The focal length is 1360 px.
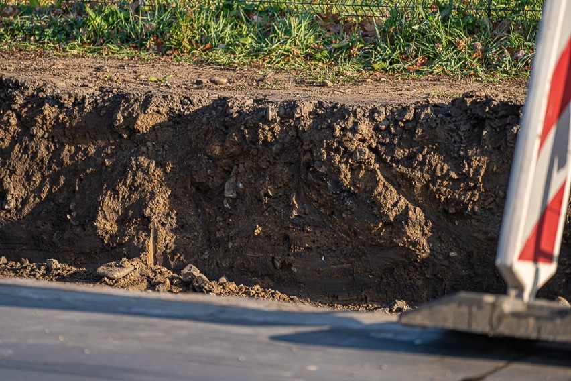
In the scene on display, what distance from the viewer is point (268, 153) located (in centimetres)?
1110

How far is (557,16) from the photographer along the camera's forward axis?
508cm

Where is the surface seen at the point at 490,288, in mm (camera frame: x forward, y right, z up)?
(10531, 1596, -758)

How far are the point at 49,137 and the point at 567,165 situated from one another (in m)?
7.55

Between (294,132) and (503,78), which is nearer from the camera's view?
(294,132)

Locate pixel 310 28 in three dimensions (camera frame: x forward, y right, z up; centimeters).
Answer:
(1522, 28, 182)

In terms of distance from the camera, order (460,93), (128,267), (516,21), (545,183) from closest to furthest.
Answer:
(545,183)
(128,267)
(460,93)
(516,21)

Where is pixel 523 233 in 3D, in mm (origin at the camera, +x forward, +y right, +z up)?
(5113, 896, -163)

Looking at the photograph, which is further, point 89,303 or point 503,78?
point 503,78

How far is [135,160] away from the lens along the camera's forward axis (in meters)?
11.7

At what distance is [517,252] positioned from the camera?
507 centimetres

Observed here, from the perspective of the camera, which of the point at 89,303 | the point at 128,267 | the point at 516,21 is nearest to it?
the point at 89,303

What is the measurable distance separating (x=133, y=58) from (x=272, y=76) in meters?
2.19

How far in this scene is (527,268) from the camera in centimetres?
523

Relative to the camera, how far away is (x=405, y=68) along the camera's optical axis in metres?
13.8

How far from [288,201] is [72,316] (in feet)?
15.6

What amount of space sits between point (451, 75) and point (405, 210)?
125 inches

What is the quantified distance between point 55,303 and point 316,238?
4.43 meters

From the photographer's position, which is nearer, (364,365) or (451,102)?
(364,365)

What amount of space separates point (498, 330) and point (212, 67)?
9.39m

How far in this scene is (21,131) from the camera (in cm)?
1238

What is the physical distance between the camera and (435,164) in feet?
34.1

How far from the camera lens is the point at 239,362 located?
5469 mm
